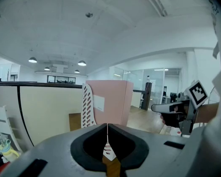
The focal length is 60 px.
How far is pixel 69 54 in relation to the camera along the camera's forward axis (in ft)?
11.778

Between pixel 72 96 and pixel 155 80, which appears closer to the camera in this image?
pixel 72 96

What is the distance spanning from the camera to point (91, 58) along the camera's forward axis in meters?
4.377

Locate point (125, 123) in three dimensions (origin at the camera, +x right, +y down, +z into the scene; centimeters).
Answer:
(5.6, 12.2, 20.5)

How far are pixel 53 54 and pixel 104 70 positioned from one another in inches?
144.70

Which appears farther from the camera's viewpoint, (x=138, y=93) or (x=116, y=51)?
(x=116, y=51)

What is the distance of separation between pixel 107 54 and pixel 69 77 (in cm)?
373.2

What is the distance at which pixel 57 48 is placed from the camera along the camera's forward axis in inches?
107.79

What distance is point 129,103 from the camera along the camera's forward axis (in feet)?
0.654

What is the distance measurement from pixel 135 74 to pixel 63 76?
582.1cm

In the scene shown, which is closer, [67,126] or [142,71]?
[67,126]

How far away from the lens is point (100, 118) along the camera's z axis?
0.232 m

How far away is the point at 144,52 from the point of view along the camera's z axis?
6.067 ft

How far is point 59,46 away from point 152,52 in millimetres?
4528

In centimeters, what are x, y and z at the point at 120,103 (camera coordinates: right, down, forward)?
(2.8, 4.3, 18.1)

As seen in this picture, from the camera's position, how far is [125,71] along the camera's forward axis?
442.1 centimetres

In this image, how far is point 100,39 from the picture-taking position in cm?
279.4
